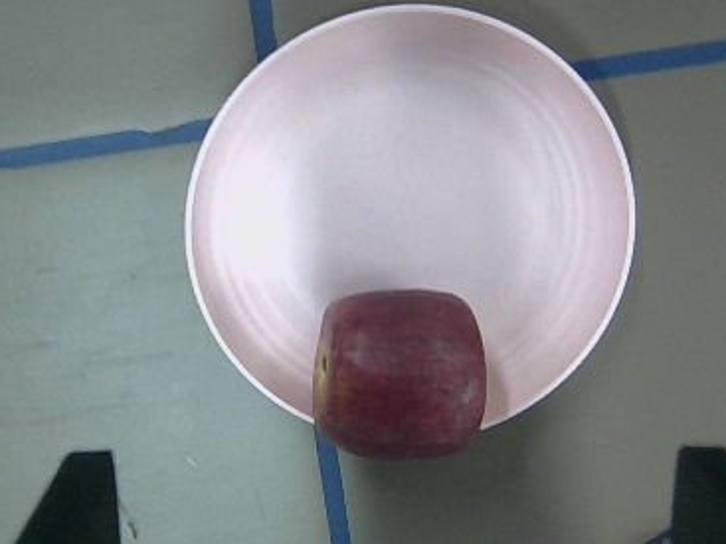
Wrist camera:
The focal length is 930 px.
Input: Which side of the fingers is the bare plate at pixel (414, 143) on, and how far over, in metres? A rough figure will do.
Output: 0.02 m to the right, roughly.
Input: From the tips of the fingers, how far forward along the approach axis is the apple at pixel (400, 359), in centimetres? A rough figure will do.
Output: 20 cm forward.
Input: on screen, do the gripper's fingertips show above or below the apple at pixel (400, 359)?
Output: In the image, the gripper's fingertips are below the apple at pixel (400, 359).
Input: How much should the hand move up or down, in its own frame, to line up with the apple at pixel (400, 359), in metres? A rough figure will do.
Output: It's 0.05 m down.
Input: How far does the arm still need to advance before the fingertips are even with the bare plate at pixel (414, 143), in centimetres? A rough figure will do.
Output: About 27 cm along the axis.
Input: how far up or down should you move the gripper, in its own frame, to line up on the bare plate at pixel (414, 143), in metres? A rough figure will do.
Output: Move the gripper 0.03 m up.
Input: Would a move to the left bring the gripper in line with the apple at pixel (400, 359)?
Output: no
